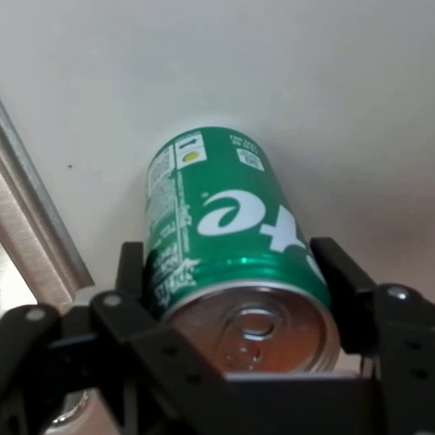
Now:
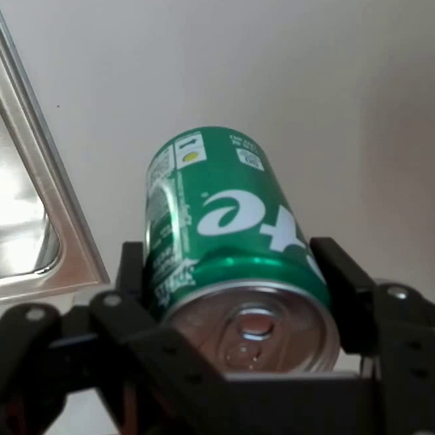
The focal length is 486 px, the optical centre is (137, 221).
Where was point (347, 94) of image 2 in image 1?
out of view
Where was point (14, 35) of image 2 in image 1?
out of view
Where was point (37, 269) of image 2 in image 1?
hidden
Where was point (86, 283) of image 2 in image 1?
out of view
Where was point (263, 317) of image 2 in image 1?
moved
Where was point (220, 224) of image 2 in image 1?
moved
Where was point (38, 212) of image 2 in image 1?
hidden
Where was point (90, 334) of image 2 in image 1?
on the gripper
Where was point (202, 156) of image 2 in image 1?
moved
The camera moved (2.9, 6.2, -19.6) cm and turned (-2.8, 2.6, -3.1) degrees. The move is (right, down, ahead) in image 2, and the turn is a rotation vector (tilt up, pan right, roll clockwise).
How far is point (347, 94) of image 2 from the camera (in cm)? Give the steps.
Same point in image 1: out of view, so can't triangulate
Depth ~ 40.4 cm
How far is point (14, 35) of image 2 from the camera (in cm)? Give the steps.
Same point in image 1: out of view, so can't triangulate
Depth ~ 38.6 cm
